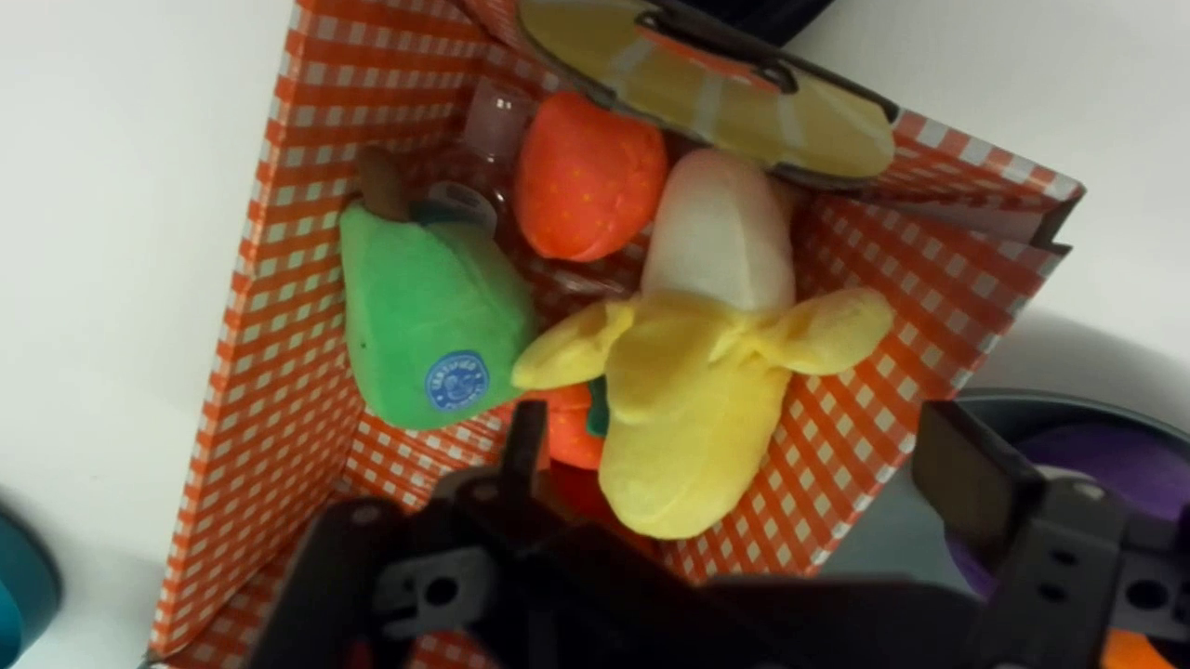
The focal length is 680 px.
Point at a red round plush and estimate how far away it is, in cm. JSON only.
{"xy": [592, 165], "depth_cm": 19.9}
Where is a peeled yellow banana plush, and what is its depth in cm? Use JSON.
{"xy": [700, 347], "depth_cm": 19.3}
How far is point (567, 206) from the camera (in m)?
0.203
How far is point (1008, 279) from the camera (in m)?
0.158
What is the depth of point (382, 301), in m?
0.192
